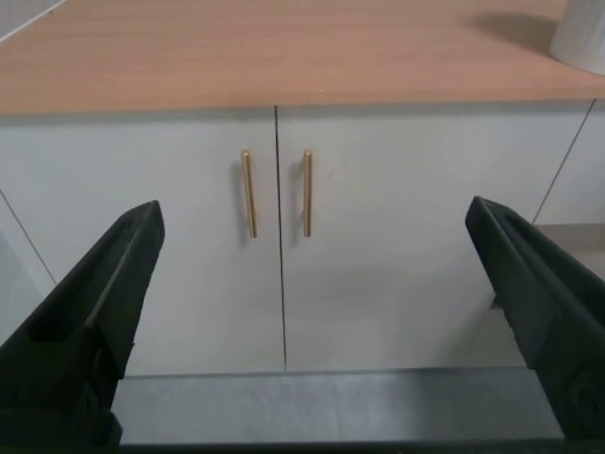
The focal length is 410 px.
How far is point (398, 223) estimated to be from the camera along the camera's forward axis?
67.7cm

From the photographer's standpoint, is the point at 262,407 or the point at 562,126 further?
the point at 262,407

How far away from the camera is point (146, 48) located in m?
0.619

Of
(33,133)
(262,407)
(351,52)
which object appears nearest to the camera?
(33,133)

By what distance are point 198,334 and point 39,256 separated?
1.101 feet

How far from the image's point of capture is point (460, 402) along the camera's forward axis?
1.063m

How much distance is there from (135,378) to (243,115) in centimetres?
86.4

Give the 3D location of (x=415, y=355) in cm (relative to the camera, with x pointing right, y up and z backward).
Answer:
(26.2, -30.1, -97.8)

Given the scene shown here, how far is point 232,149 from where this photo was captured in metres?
0.552

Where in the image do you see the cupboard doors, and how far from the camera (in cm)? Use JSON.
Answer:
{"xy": [391, 252], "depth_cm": 72.1}

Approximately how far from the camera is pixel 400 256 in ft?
2.399

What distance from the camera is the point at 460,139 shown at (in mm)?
573

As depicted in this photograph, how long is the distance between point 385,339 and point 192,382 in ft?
1.735

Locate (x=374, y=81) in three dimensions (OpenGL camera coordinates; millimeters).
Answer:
(89, 183, -525)

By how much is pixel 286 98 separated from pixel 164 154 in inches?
7.15

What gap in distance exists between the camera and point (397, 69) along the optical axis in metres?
0.560

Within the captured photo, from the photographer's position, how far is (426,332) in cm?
91.0

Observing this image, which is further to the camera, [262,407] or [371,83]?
[262,407]
